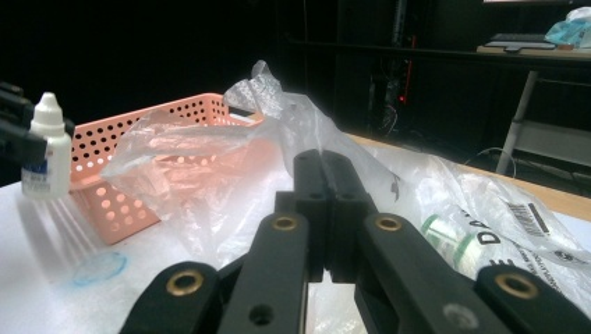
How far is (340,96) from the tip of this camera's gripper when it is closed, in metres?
1.618

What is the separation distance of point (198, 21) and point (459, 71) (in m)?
1.315

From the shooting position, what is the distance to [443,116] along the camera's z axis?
1.717 m

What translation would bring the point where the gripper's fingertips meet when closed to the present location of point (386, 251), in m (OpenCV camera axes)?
(0.010, 0.011, -0.050)

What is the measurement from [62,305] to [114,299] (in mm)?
46

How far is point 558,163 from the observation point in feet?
4.549

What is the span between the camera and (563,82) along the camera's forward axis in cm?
123.0

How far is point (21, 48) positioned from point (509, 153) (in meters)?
1.886

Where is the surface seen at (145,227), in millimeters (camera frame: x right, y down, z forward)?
(-176, 72, 356)

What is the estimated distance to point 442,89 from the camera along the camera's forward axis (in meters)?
1.692

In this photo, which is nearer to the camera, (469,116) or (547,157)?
(547,157)

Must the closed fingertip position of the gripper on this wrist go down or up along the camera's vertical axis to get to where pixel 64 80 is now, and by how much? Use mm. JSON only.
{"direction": "up", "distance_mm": 273}

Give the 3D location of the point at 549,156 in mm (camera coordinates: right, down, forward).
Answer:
(1152, -46, 1358)

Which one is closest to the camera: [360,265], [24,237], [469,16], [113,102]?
[360,265]

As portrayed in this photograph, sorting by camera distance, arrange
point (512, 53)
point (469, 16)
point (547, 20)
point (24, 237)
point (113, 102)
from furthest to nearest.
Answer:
1. point (469, 16)
2. point (547, 20)
3. point (113, 102)
4. point (512, 53)
5. point (24, 237)

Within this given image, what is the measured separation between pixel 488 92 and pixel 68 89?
1752 millimetres

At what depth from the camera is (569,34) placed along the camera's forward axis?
0.981 metres

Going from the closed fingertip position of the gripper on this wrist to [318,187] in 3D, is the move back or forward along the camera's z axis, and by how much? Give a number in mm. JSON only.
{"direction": "back", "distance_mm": 26}

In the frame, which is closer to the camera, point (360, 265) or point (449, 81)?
point (360, 265)

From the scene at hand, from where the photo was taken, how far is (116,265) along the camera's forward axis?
1.013ft

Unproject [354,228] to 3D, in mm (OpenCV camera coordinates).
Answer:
(16, 16, 79)

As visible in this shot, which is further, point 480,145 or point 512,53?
point 480,145

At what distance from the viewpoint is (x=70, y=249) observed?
33.1 cm

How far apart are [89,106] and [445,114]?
169.1cm

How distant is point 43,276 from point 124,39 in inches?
38.32

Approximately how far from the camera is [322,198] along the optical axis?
8.1cm

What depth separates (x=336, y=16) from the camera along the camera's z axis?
154.3 cm
